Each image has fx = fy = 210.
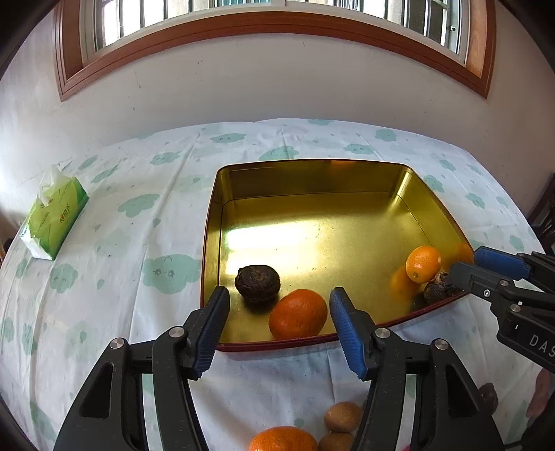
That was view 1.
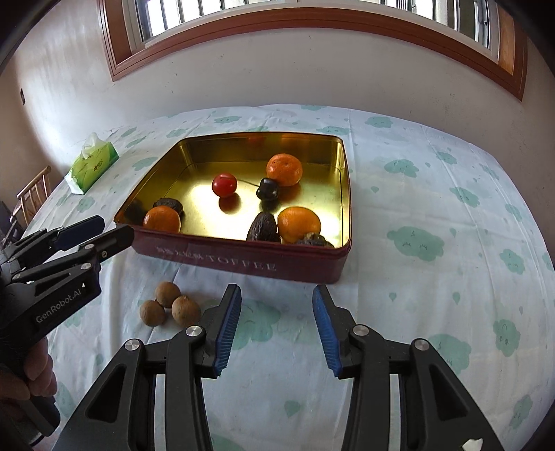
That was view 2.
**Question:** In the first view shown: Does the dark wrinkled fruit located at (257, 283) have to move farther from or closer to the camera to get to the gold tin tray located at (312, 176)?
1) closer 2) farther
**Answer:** 2

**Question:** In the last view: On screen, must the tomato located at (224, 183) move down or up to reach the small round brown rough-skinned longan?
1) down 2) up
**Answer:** 1

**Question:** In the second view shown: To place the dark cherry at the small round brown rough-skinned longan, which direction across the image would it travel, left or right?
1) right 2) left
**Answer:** 2

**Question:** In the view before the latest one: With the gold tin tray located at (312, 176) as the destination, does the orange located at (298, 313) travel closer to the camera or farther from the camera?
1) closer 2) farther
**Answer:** 2

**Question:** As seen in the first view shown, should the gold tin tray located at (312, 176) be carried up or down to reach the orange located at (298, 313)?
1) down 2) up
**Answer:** 1

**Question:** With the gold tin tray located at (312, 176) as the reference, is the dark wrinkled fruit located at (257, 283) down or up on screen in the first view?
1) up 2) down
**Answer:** 2

